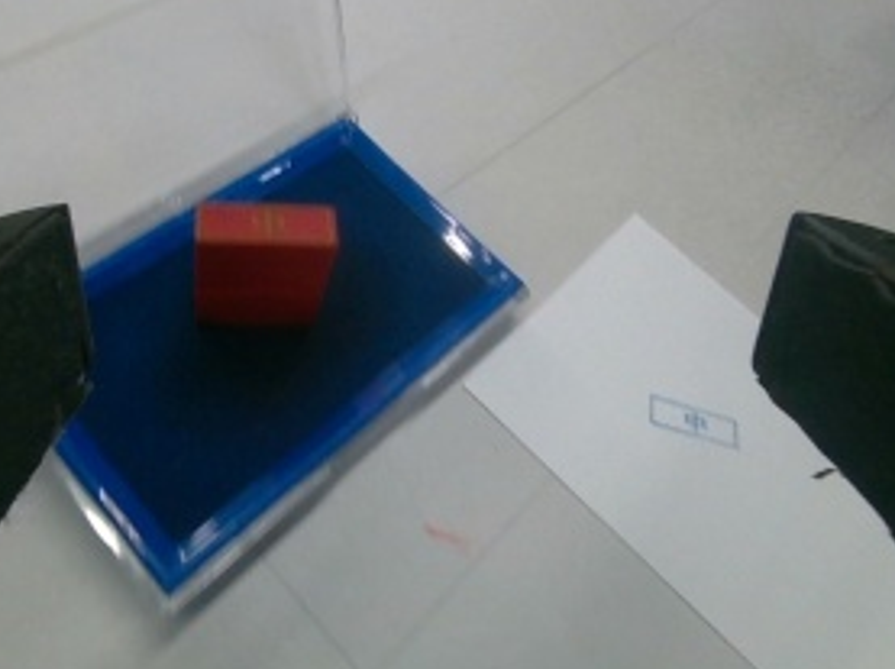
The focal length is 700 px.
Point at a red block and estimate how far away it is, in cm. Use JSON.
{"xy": [263, 244], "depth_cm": 16.5}
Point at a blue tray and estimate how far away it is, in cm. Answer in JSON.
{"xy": [224, 405], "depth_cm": 18.1}
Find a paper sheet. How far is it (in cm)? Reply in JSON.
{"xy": [618, 386], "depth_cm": 22.4}
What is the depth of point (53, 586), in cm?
16.6
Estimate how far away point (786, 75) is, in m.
0.33
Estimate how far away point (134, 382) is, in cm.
17.9
